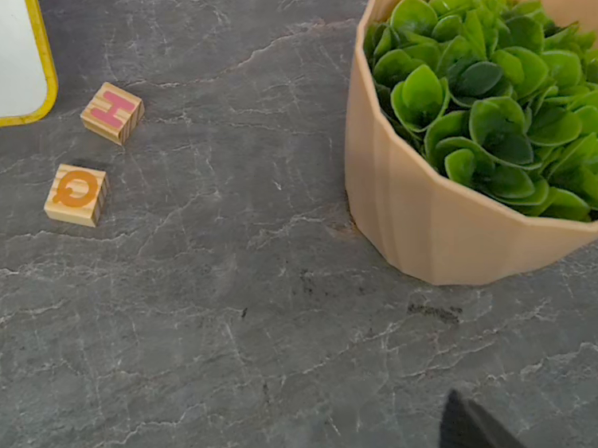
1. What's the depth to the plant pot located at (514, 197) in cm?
21.7 centimetres
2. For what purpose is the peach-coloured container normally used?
Holding a plant.
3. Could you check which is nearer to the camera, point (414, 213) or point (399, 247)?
point (414, 213)
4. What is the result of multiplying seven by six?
Seven multiplied by six is forty-two.
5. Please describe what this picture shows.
The picture shows a dark grey, stone-patterned surface with a leafy green plant in a peach-coloured pot, two small wooden letter blocks, and part of a white object with a yellow border.
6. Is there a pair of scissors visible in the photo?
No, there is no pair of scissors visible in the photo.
